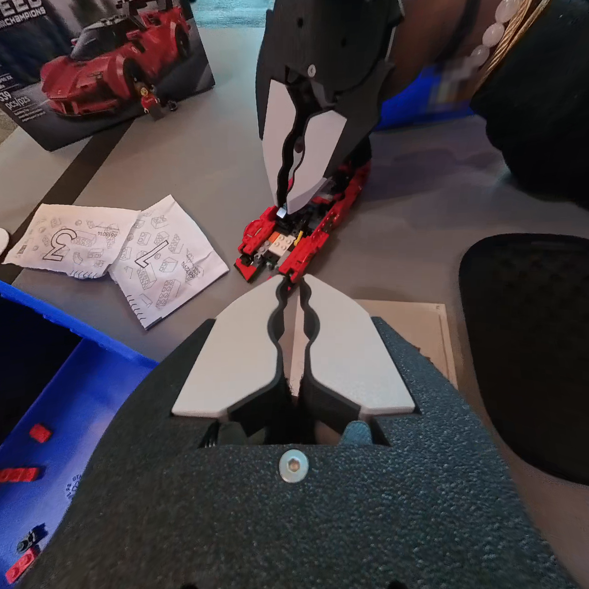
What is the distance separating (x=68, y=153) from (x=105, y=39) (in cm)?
15.0

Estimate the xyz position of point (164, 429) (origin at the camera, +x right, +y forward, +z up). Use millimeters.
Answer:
(-32, 60, -33)

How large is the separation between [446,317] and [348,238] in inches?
4.47

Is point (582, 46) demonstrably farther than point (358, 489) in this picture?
Yes

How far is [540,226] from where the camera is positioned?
0.775 feet

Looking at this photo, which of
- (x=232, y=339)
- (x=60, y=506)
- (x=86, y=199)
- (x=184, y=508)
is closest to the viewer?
(x=184, y=508)

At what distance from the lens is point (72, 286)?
254 millimetres

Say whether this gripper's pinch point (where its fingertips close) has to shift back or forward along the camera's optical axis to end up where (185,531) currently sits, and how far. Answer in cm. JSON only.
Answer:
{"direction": "back", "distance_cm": 10.3}

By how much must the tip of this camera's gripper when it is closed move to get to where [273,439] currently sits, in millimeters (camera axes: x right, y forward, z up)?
(-15, 37, -115)

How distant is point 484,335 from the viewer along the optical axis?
0.616 feet

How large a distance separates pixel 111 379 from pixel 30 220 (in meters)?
0.248

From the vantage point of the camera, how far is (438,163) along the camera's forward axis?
0.281 metres

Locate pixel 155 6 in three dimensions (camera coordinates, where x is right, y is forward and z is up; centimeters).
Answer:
(-16.6, 29.6, 34.5)

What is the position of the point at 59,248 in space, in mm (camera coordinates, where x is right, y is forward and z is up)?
(-253, 266, 49)

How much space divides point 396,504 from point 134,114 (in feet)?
1.659

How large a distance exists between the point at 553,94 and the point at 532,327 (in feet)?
0.521

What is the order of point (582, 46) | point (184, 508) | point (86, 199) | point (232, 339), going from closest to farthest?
point (184, 508)
point (232, 339)
point (582, 46)
point (86, 199)

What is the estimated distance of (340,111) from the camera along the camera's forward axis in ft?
0.534

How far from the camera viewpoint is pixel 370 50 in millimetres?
137

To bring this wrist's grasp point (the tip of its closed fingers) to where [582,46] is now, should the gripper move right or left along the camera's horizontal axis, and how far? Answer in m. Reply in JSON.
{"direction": "right", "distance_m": 0.173}

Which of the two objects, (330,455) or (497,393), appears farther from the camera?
(497,393)

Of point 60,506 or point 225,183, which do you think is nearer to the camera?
point 60,506

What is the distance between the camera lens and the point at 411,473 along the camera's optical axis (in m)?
0.048

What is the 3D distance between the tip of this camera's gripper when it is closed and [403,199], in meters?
0.191

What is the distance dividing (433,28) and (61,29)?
0.390 metres

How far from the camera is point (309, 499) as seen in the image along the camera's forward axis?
1.78 inches

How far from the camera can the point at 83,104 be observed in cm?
33.0
